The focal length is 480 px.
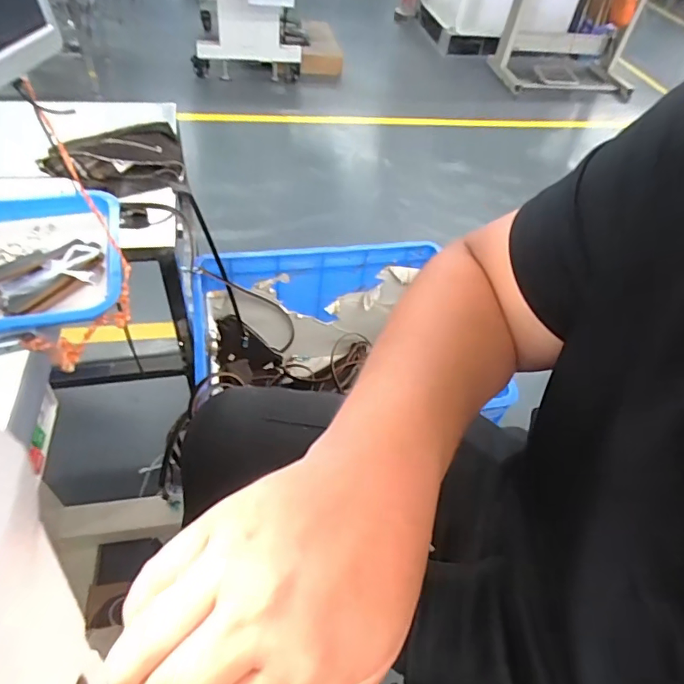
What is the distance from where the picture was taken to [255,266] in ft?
3.766

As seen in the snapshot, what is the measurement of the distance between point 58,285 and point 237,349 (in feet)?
2.528

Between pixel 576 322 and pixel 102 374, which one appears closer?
pixel 576 322

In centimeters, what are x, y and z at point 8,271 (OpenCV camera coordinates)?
(-37.1, -7.8, 53.8)

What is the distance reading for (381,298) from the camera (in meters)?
1.306

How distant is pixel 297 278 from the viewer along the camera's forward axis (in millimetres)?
1206

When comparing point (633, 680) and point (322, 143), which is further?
point (322, 143)

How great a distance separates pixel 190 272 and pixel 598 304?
35.87 inches

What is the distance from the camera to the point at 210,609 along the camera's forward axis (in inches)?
6.91

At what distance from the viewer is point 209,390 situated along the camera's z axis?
0.882 metres

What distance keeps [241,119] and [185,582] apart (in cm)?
264.9

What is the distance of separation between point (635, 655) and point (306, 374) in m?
1.113

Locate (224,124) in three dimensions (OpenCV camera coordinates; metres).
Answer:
(-0.614, -1.137, 2.531)

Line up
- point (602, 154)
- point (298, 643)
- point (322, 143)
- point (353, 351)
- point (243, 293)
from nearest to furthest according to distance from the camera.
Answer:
point (298, 643) → point (602, 154) → point (243, 293) → point (353, 351) → point (322, 143)

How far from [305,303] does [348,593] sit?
111.8 centimetres

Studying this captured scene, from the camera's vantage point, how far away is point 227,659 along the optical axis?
0.168 m

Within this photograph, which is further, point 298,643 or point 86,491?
point 86,491

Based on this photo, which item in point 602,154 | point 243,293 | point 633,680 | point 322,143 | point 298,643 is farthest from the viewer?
point 322,143

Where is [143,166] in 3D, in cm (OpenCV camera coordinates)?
(-36.0, -31.9, 87.8)

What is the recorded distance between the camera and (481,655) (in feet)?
1.240

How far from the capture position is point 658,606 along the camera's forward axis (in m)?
0.251

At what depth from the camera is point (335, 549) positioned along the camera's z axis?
190 mm

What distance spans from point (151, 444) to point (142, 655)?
1226 mm
